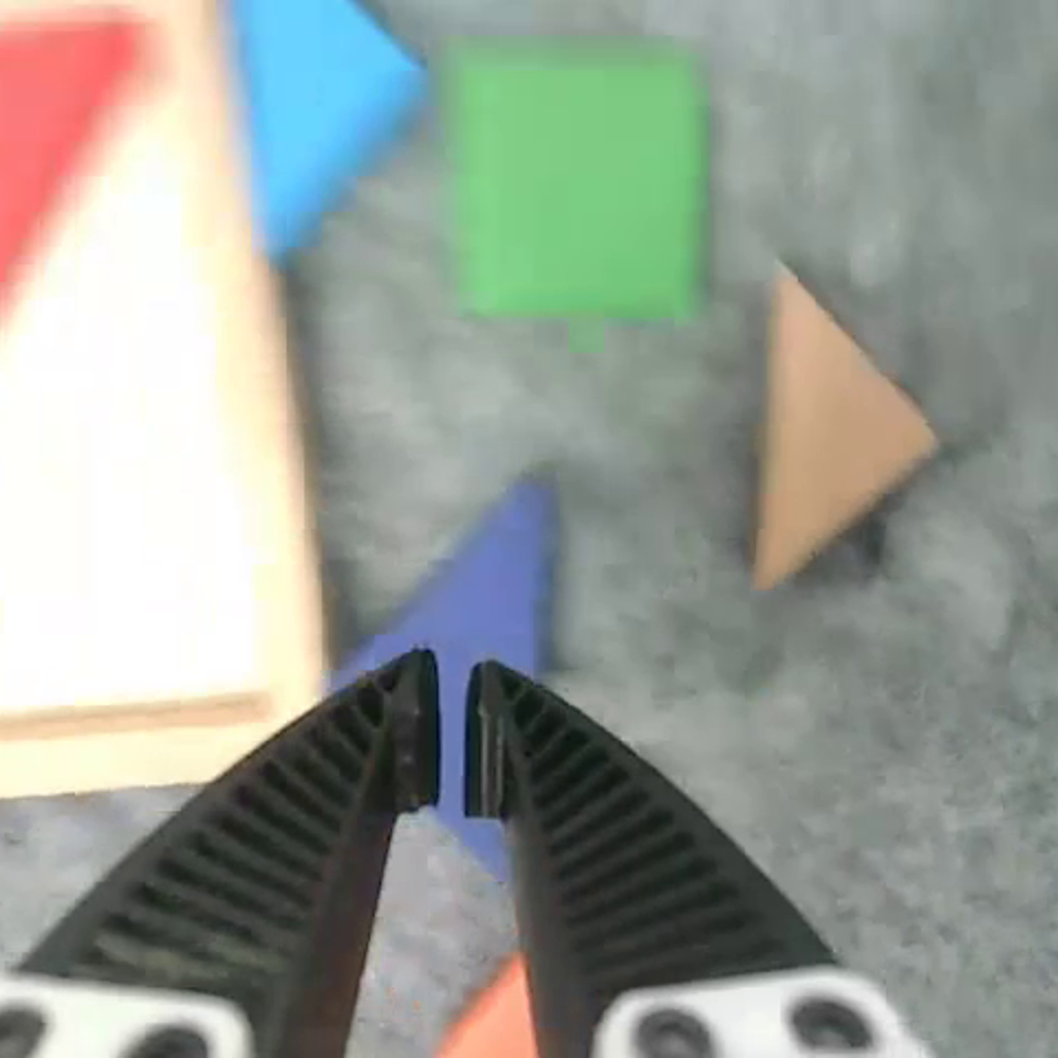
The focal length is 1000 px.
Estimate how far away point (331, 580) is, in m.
0.16
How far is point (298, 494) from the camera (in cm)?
15.4
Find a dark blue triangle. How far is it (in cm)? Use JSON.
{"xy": [477, 591], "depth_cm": 15.4}
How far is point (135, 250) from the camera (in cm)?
14.7
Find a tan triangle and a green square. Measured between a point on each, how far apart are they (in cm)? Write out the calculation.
Tan triangle: pixel (825, 430), depth: about 15.1 cm
Green square: pixel (580, 181), depth: about 14.5 cm
Difference in the image plane: about 5.2 cm
Depth difference = 15.1 - 14.5 = 0.6 cm
Distance = sqrt(difference in the image plane^2 + depth difference^2) = sqrt(5.2^2 + 0.6^2) = 5.2 cm
